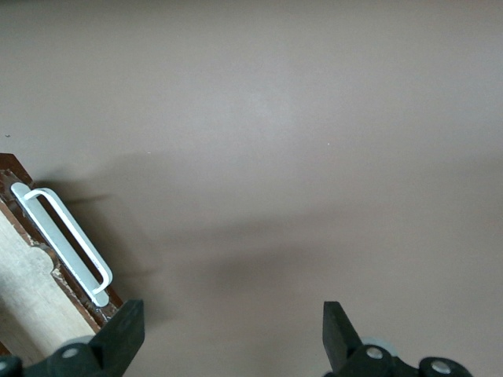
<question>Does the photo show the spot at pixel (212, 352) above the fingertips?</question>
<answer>no</answer>
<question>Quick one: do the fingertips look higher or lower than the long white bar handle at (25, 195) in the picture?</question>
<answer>lower</answer>
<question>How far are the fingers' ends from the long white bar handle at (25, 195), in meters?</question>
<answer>approximately 0.392 meters</answer>
